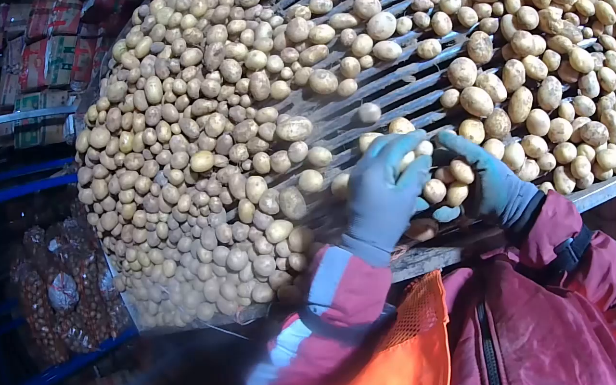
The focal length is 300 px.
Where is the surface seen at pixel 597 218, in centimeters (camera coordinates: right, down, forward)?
(97.5, 6.9, 64.2)

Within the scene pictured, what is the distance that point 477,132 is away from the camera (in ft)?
1.287

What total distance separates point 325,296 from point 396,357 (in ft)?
0.358

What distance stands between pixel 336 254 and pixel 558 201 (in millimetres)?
268

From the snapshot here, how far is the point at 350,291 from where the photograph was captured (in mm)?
299

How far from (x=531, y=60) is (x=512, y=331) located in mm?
417

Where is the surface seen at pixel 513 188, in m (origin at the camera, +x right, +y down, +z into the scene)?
(0.244, -0.009, 0.294)

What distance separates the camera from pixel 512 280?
22.4cm

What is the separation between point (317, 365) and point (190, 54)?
2.018 feet

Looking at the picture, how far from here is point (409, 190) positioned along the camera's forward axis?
1.016ft

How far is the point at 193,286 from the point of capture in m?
0.702

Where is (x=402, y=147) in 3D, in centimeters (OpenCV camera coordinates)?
(10.4, -5.1, 31.5)

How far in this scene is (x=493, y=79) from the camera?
1.221ft

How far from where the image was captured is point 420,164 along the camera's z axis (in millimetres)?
323

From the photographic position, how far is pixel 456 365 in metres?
0.163

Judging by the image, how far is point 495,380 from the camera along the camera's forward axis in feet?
0.422
